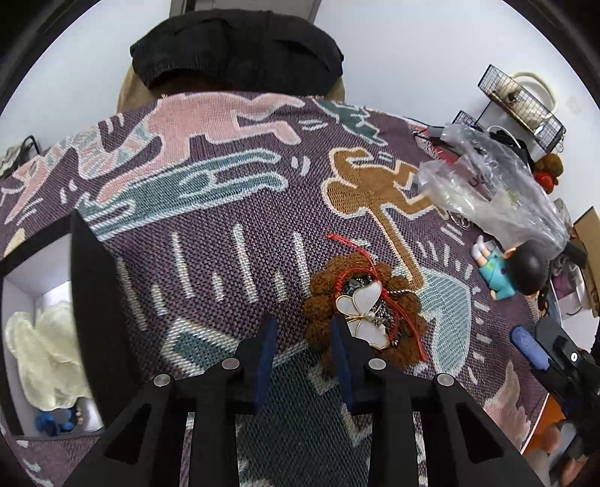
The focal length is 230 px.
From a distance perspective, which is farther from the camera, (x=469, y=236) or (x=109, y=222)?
(x=469, y=236)

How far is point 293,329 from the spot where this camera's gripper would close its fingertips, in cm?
1.6

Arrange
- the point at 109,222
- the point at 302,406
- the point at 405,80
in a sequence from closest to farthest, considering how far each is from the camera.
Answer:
the point at 302,406 → the point at 109,222 → the point at 405,80

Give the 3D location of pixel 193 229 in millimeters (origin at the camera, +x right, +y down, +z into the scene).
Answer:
(-82, -24, 160)

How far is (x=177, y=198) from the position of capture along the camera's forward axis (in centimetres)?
16.8

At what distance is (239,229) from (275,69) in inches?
15.72

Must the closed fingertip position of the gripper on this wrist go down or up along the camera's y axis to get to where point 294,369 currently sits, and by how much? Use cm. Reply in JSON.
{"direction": "down", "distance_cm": 3.2}

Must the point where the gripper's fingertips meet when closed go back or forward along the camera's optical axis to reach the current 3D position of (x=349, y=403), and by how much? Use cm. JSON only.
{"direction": "back", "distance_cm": 6.2}

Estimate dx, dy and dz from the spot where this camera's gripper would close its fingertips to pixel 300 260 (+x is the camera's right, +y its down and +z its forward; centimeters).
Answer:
(-0.1, -3.5, 3.8)

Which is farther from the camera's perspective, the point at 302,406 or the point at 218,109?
the point at 218,109

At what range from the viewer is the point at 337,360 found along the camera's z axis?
0.091 m

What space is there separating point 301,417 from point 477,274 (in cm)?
24.6

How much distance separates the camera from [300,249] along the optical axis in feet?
0.569

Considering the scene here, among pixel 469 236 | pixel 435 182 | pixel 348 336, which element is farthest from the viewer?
pixel 469 236

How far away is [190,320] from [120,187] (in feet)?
0.494

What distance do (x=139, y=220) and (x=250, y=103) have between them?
205mm

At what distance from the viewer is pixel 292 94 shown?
0.376m

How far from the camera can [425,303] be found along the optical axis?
17.7cm

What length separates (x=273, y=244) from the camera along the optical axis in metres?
0.170

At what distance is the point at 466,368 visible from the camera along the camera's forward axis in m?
0.154

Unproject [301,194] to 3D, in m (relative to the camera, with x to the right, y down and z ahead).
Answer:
(-0.001, -0.059, 0.201)

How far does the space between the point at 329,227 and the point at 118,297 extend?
17.0 cm

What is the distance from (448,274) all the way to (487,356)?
100 millimetres

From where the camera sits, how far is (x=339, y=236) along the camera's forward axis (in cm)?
18.8

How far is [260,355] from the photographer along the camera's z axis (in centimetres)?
8.4

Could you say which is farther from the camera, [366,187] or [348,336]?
[366,187]

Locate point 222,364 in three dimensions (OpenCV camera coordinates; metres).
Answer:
(-0.030, 0.039, 0.077)
